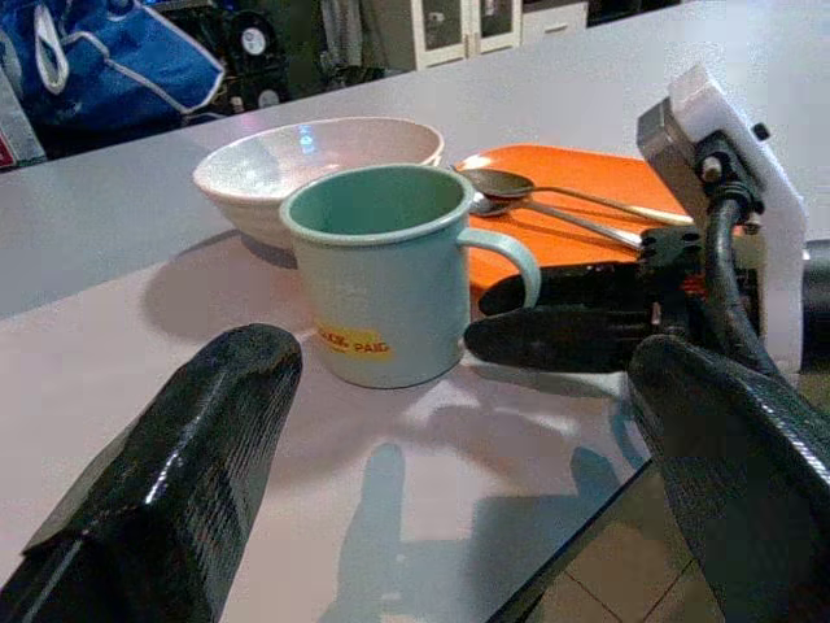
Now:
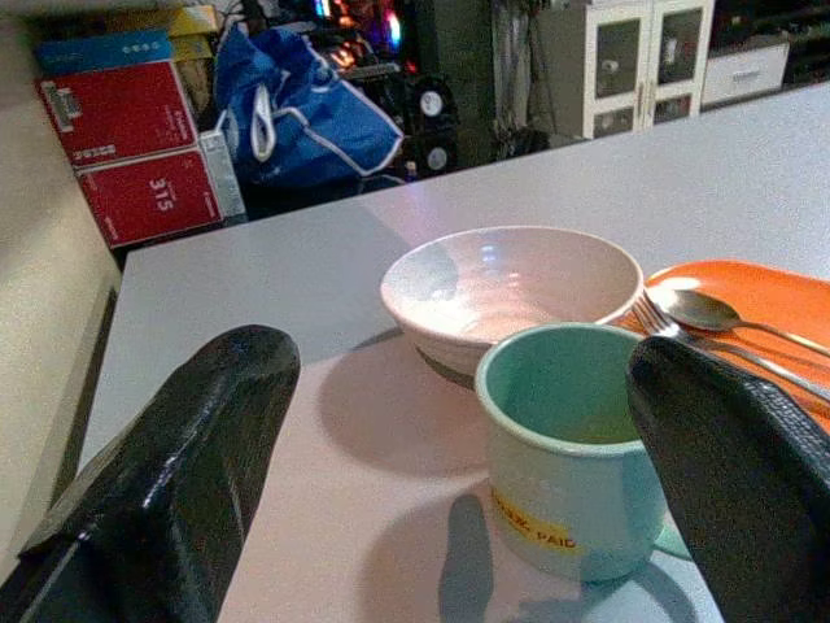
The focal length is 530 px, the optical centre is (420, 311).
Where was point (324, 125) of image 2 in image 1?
[129, 56]
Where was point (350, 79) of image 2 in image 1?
[158, 10]
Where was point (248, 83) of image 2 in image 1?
[22, 2]
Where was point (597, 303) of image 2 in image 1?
hidden
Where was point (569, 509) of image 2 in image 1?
[377, 308]
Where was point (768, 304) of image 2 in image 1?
[559, 174]
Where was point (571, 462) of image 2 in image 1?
[367, 254]
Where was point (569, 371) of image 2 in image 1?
[378, 213]
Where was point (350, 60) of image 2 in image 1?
out of view
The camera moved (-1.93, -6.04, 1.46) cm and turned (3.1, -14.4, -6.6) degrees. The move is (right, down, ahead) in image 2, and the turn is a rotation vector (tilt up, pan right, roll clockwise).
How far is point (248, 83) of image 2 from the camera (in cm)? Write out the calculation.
Match in image 1: (22, 2)
Lens distortion: small
Without the rotation = (22, 2) rotated by (-3.1, 14.4, 6.6) degrees = (237, 45)
Shift in y = 45 − 83 = -38 px
Pixels from centre = 45 − 311 = -266 px
Depth = (focal length × move down − pixels from centre × move ahead) / shift = (530 × (-6.04) − (-266) × 1.46) / (-38) = (-3201.2 − (-388.36)) / (-38) = -2812.84 / (-38) = 74.0 cm
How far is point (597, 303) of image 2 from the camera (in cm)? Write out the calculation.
Match in image 1: hidden, so can't triangulate
Depth ≈ 33.5 cm
